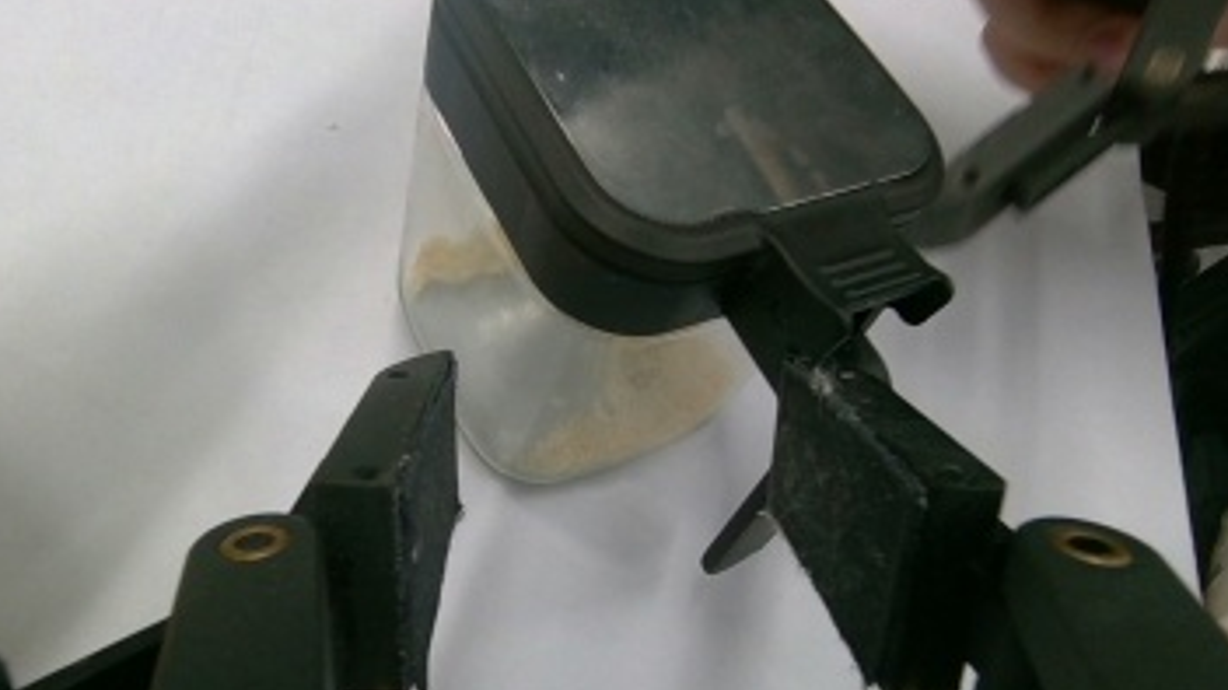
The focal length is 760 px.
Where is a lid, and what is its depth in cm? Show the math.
Pixel: (694, 106)
Endpoints: (456, 140), (932, 140)
Apparent size = 932 - 456 = 476 px
True size ≈ 7.6 cm
Depth = focal length · true size / apparent size = 760 · 7.6 / 476 = 12.1 cm
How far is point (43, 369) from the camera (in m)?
0.16
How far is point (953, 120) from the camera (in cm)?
29.1
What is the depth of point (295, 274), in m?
0.19
